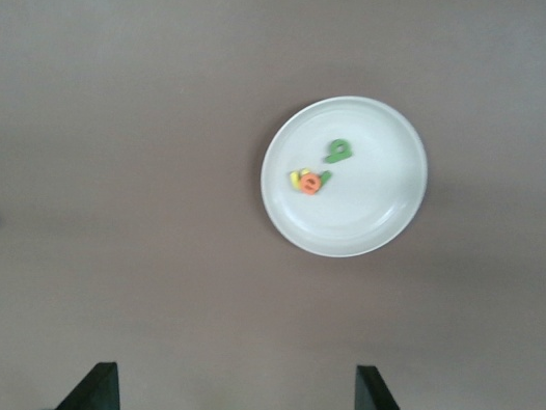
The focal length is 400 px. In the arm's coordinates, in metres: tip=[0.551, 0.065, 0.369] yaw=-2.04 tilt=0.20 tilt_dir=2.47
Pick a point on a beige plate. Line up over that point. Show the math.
Beige plate: at (379, 195)
Going straight down, the gripper lands at: (266, 188)
Gap right in the image ≈ 0.143 m
Gap up in the image ≈ -0.013 m
Image right, in the arm's axes = (cos(yaw), sin(yaw)) = (cos(-2.04), sin(-2.04)) = (-0.452, -0.892)
Image up, in the arm's axes = (-sin(yaw), cos(yaw)) = (0.892, -0.452)
Move = gap right * image right + gap up * image up = 0.143 * (-0.452, -0.892) + (-0.013) * (0.892, -0.452) = (-0.076, -0.122) m
New position = tip + move = (0.551, 0.065) + (-0.076, -0.122) = (0.475, -0.057) m
Length of the move = sqrt((-0.076)^2 + (-0.122)^2) = 0.144 m
Already lined up (within 0.02 m)? 0.144 >= 0.02, so no
